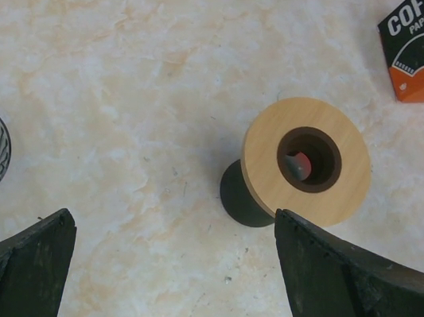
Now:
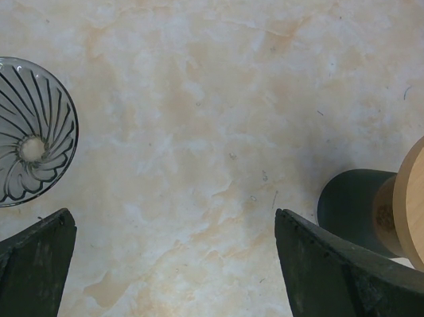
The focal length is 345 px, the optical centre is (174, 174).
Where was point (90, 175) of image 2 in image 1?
[30, 187]
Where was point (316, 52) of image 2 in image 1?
[204, 72]
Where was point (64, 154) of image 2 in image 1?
[2, 165]
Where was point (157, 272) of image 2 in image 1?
[94, 259]
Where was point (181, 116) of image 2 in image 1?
[102, 132]
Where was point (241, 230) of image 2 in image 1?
[160, 216]
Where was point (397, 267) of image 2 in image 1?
on the gripper
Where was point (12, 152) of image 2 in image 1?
out of view
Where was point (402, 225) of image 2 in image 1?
[246, 177]
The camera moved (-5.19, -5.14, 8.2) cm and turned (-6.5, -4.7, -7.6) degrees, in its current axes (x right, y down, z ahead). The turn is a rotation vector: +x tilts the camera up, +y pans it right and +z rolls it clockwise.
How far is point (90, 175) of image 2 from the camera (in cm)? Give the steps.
Match in image 1: (30, 187)
Lens distortion: small
Without the rotation = (30, 187) rotated by (6.5, 4.7, 7.6) degrees = (64, 131)
Shift in y = 131 - 175 = -44 px
Pixels from centre = 131 - 174 = -43 px
Depth = (focal length * move down - pixels from centre * move ahead) / shift = (345 * (-5.14) - (-43) * 8.2) / (-44) = (-1773.3 - (-352.6)) / (-44) = -1420.7 / (-44) = 32.3 cm
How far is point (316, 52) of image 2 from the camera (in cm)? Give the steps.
Match in image 1: (204, 72)
Lens distortion: small
Without the rotation = (204, 72) rotated by (6.5, 4.7, 7.6) degrees = (251, 33)
Shift in x = 251 - 316 = -65 px
Pixels from centre = 251 - 174 = 77 px
Depth = (focal length * move right - pixels from centre * move ahead) / shift = (345 * (-5.19) - 77 * 8.2) / (-65) = (-1790.55 - 631.4) / (-65) = -2421.95 / (-65) = 37.3 cm
